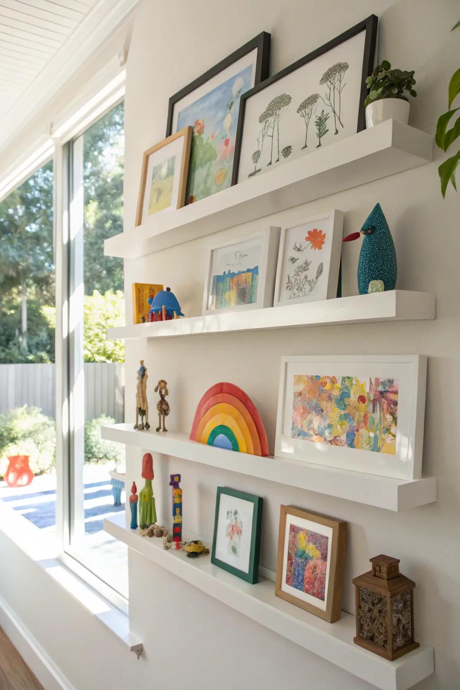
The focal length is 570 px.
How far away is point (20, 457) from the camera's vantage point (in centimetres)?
332

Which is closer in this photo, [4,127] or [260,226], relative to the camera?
[260,226]

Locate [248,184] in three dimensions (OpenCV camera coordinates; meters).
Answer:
(0.04, -0.36, 1.26)

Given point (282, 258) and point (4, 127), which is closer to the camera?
point (282, 258)

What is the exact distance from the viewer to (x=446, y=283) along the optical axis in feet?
3.31

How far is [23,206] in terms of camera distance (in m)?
3.37

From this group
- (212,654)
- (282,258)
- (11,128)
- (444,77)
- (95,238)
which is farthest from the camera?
(11,128)

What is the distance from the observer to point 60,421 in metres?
2.78

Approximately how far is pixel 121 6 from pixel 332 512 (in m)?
1.89

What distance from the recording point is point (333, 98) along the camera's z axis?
3.92 feet

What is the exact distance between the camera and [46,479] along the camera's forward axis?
307 cm

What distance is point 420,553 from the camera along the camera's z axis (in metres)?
1.05

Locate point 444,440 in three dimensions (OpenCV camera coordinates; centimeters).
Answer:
(38, 17, 101)

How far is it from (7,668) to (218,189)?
2.63 meters

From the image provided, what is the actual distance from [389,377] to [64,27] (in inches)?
79.4

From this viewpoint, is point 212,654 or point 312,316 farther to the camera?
point 212,654

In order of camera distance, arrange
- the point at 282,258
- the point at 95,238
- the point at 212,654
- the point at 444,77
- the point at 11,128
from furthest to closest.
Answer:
the point at 11,128 → the point at 95,238 → the point at 212,654 → the point at 282,258 → the point at 444,77

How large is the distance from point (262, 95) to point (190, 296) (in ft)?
1.96

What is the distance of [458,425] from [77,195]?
2.28 metres

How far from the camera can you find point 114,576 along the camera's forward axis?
2.38 m

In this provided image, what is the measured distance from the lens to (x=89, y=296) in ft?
8.68

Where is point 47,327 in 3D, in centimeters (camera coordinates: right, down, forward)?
(-98, -9, 304)

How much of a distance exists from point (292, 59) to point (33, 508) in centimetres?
273
